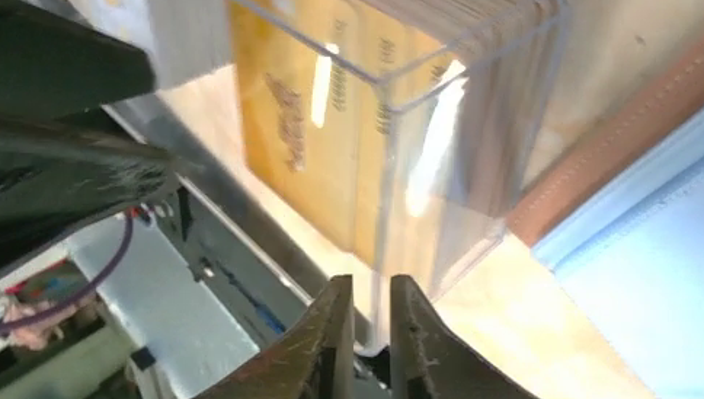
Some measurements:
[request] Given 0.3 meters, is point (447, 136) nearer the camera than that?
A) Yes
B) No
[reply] A) Yes
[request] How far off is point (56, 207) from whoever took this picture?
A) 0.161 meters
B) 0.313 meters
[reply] A) 0.161 meters
